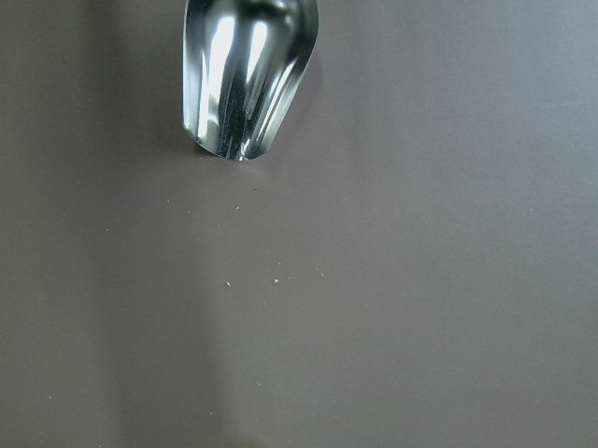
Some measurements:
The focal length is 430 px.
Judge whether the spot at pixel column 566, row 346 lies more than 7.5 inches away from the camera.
Yes
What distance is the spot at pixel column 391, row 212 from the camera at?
~14.0 inches
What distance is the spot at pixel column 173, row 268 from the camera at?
~13.9 inches
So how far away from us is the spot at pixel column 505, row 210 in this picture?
~14.2 inches
